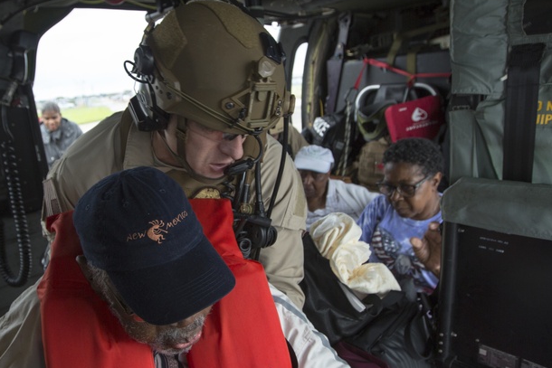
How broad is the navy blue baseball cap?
6.2 inches
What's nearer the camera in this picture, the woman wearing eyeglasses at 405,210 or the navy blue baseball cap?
The navy blue baseball cap
